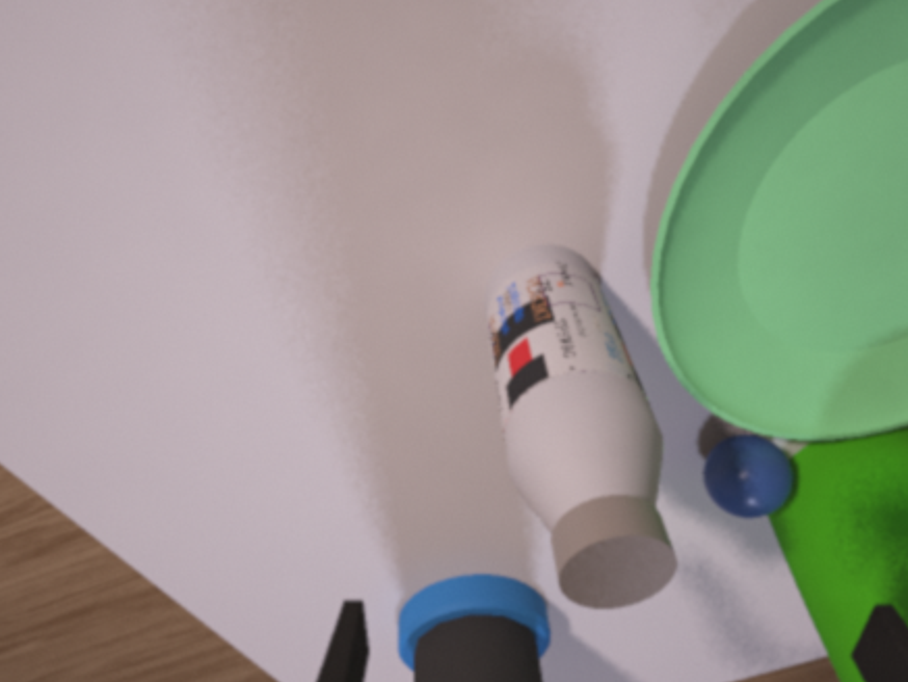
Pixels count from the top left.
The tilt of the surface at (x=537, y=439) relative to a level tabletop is 69°.
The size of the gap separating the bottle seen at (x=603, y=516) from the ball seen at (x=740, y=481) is 9 cm.
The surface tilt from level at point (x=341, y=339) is 0°.
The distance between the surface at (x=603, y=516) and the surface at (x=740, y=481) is 16 cm.
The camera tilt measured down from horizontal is 56°.
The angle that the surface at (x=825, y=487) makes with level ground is 86°.
